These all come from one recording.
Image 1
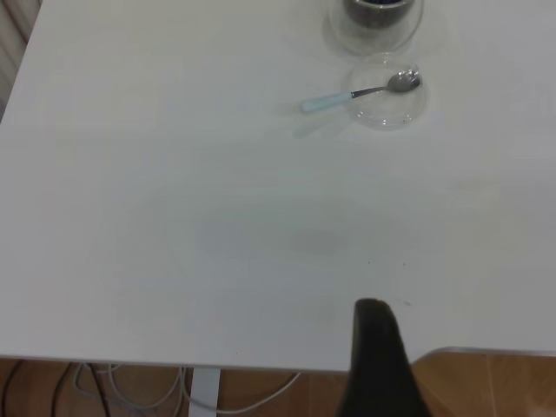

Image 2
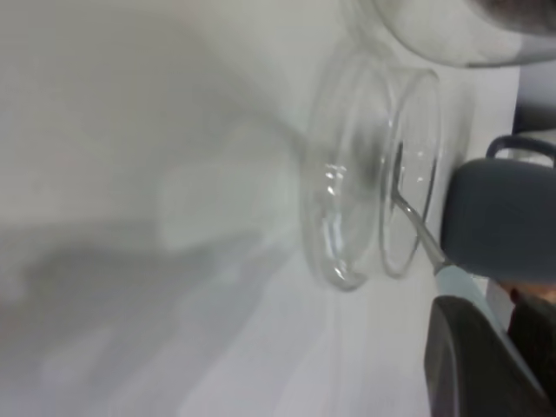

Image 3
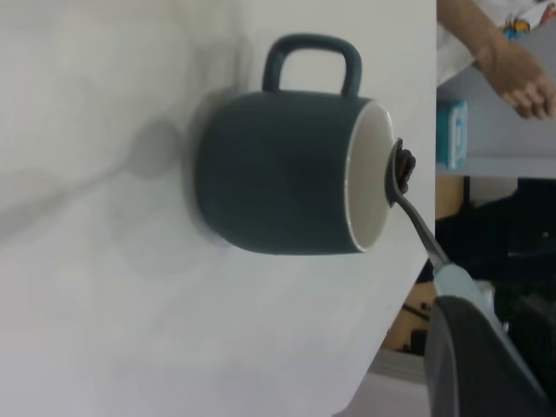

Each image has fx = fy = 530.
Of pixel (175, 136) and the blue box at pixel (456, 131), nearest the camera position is pixel (175, 136).
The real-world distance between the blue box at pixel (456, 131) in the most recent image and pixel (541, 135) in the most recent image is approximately two hundred thirty-six millimetres.
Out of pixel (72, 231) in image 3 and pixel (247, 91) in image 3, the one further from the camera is pixel (247, 91) in image 3.
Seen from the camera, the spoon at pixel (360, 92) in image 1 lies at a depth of five hundred sixty-five millimetres.
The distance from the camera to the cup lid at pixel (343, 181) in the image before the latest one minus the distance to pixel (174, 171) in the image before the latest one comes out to eighty-six millimetres.
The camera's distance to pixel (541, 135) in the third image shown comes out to one thousand five hundred thirteen millimetres.
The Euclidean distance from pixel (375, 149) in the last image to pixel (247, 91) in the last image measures ninety-six millimetres.
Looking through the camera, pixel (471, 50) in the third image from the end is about five hundred eighty-nine millimetres away.
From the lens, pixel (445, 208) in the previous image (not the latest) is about four hundred three millimetres away.
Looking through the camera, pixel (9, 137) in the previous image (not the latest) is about seventy-seven millimetres away.
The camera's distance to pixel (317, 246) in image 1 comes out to four hundred ninety-five millimetres.
